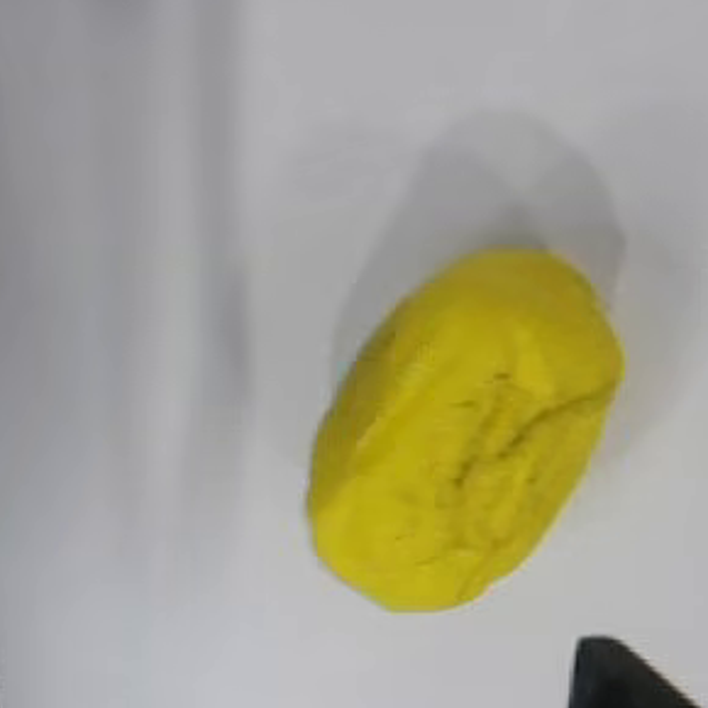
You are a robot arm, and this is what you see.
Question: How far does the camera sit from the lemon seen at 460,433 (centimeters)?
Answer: approx. 21.7 cm

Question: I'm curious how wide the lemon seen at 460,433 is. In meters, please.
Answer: approx. 0.052 m

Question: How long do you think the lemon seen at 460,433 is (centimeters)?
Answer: approx. 7.5 cm

